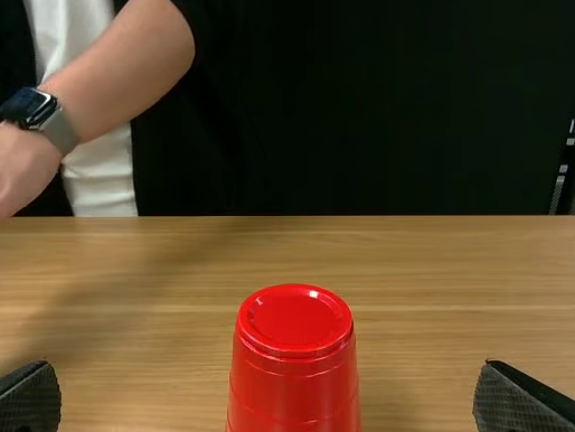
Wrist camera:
Input: Under 280 mm from the camera, the point at (x=468, y=278)?
Output: No.
Input: Find the depth of the point at (x=250, y=378).
Output: 215 mm.
Input: distance camera the point at (x=533, y=339)
Output: 389 mm.
